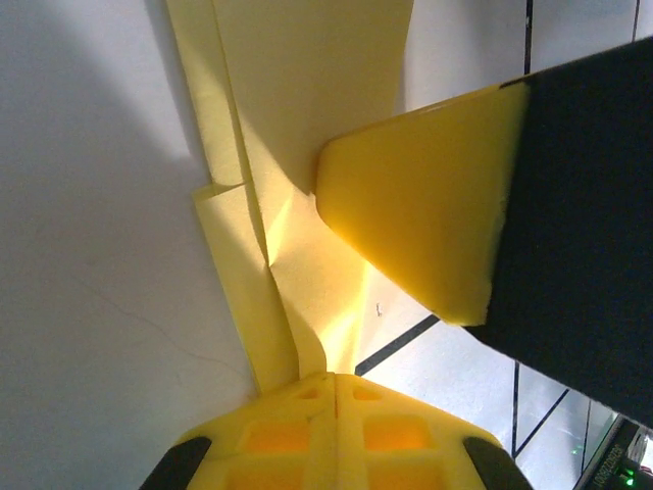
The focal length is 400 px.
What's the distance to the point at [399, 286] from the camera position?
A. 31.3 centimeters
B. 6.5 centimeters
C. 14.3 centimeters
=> B
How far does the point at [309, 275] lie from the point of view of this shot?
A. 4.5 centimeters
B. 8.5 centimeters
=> B
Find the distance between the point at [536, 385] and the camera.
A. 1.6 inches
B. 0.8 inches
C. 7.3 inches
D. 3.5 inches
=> C
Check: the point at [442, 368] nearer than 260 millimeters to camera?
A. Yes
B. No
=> A
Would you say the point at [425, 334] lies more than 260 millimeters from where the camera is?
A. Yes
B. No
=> B
